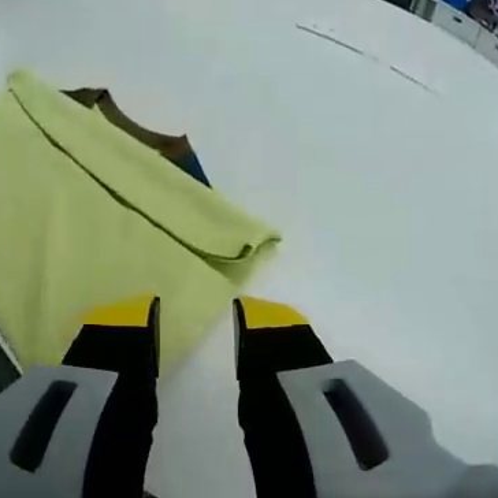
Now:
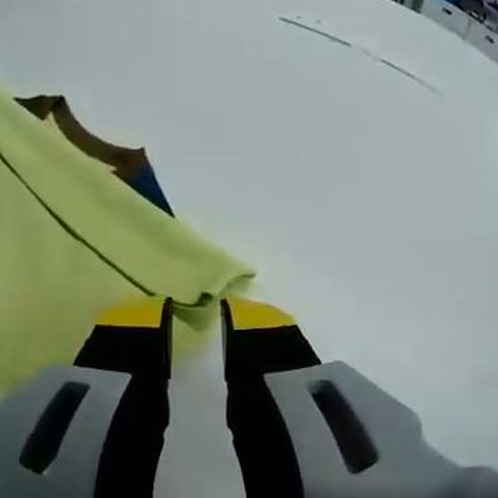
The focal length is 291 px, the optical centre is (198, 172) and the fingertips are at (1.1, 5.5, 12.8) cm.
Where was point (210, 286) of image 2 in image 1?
[248, 241]
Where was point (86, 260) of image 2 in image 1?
[138, 225]
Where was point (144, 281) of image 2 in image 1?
[191, 241]
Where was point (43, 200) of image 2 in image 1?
[96, 176]
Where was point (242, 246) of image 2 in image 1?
[270, 217]
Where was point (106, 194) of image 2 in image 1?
[154, 172]
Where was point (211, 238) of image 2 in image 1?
[244, 209]
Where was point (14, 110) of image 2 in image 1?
[60, 100]
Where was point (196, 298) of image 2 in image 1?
[237, 251]
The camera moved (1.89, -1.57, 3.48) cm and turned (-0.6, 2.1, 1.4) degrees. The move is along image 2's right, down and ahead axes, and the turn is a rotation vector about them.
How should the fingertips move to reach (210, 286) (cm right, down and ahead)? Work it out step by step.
In image 1: (248, 241)
Lens distortion: small
With the camera's turn undone = (248, 241) rotated by (0.6, -2.1, -1.4) degrees = (239, 236)
Parallax in y = 236 - 286 = -50 px
Pixels from centre = 236 - 172 = 64 px
Depth = (focal length * move down - pixels from centre * move ahead) / parallax = (291 * (-1.57) - 64 * 3.48) / (-50) = (-456.87 - 222.72) / (-50) = -679.59 / (-50) = 13.6 cm
Right of the camera ≈ 0.6 cm
Down from the camera ≈ 5.7 cm
Offset = (right, down, depth) - fingertips = (0.6, 5.7, 13.6) - (1.1, 5.5, 12.8) = (-0.5, 0.2, 0.8) cm
Between the fingers? maybe
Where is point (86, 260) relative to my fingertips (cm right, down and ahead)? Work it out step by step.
In image 1: (138, 225)
Lens distortion: too large to triangulate
Estimated depth ≈ 15.3 cm
Right of the camera ≈ -6.4 cm
Down from the camera ≈ 5.1 cm
Offset = (right, down, depth) - fingertips = (-6.4, 5.1, 15.3) - (1.1, 5.5, 12.8) = (-7.5, -0.4, 2.5) cm
Between the fingers? no
